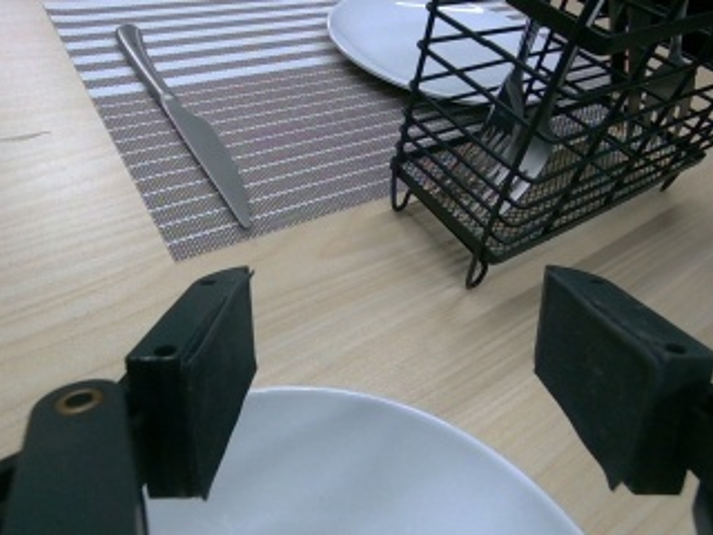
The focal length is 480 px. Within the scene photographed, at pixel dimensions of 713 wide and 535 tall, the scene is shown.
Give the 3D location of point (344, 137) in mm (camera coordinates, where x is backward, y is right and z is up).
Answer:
(-313, -8, 85)

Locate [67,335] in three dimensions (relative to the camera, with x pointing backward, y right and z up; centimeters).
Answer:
(-19.1, -11.5, -2.7)

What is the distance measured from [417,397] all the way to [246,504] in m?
0.078

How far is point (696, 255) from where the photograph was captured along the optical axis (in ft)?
0.948

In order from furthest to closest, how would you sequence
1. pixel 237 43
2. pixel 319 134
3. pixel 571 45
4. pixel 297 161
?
pixel 237 43 → pixel 319 134 → pixel 297 161 → pixel 571 45

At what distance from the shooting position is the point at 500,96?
21.9 cm

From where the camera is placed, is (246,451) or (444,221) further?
(444,221)

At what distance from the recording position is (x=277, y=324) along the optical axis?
21.0cm

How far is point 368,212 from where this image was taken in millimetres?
268

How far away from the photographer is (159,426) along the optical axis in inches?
2.65

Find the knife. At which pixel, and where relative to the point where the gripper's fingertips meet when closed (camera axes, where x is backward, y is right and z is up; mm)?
(188, 123), offset (-183, -114, 95)

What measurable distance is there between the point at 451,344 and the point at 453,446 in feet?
0.203

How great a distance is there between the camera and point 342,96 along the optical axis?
347 millimetres

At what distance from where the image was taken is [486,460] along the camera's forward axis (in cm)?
16.0

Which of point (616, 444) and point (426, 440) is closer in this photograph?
point (616, 444)

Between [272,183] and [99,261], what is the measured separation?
0.099 meters

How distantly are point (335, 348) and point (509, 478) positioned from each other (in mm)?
85

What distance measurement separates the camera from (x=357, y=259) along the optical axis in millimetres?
243
